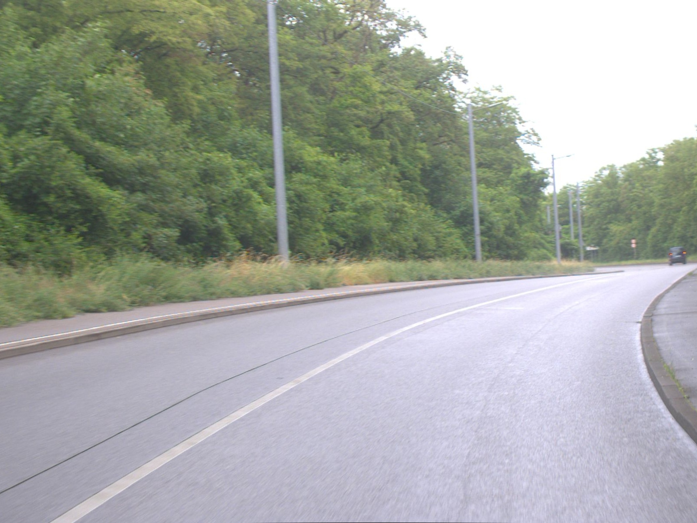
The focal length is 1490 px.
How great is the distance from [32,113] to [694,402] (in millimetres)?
23792

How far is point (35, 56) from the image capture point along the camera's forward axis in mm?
37137

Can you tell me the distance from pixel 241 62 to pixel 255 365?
46434 mm

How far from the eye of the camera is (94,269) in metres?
29.4

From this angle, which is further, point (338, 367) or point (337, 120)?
point (337, 120)

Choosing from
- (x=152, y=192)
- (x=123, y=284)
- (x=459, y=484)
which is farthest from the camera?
(x=152, y=192)

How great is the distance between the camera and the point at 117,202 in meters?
32.4

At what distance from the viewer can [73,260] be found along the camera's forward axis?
101 ft

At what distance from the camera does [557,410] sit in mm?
13287

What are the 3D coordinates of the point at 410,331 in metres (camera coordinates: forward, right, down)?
(23.51, 0.97, 1.09)

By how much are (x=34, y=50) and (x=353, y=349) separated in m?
20.0

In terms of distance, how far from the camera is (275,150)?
52.3m

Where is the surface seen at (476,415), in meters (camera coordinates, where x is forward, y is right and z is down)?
(12.91, 1.11, 1.32)

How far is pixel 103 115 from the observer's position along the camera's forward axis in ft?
116

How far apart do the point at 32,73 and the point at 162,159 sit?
3969 millimetres

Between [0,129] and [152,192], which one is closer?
[0,129]

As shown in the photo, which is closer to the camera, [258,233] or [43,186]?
[43,186]

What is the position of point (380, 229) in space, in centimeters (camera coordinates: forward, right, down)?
(6380, 139, -134)

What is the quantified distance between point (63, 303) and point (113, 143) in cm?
887

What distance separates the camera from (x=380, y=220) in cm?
6373

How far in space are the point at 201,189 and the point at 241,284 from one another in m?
8.90

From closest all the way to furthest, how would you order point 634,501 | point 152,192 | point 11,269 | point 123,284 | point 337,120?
point 634,501 → point 11,269 → point 123,284 → point 152,192 → point 337,120

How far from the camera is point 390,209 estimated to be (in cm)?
6331
